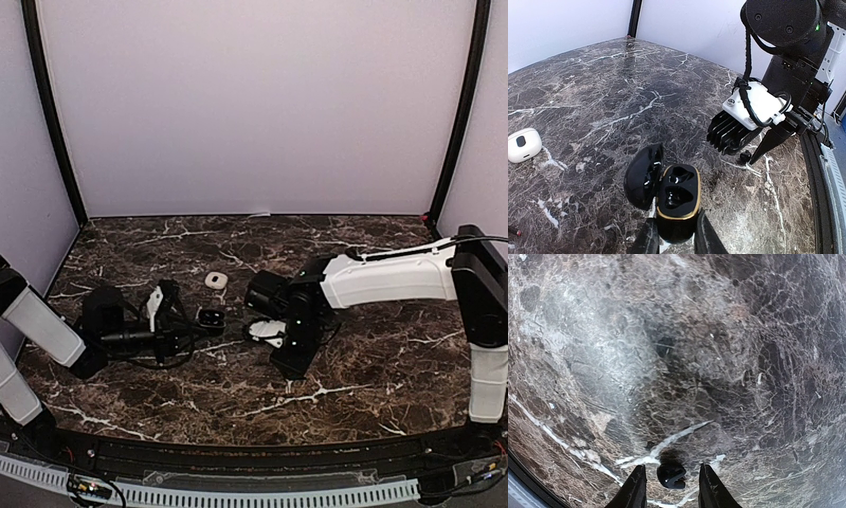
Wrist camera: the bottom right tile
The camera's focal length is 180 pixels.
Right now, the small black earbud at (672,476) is 0.7 cm from the gripper tips.
